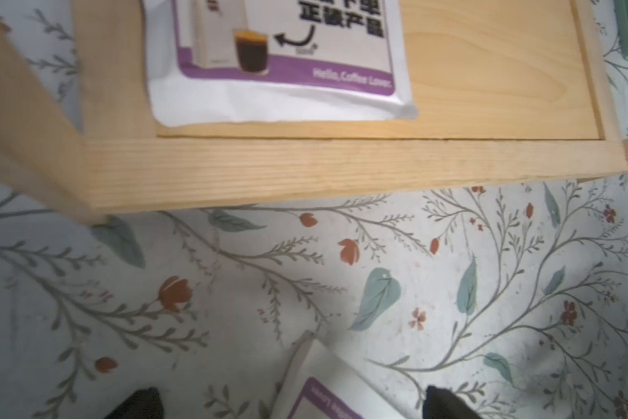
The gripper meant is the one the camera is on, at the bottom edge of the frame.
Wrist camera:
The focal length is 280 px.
To aim directly at the bag seen at (x=268, y=59), the end effector must shift, in its own camera frame, up.
I need to move sideways to line up with the bag seen at (x=268, y=59), and the move is 7 mm to the left.
Counting only the direction the gripper points, the bag seen at (x=268, y=59) is ahead of the jaw tips by 44 mm.
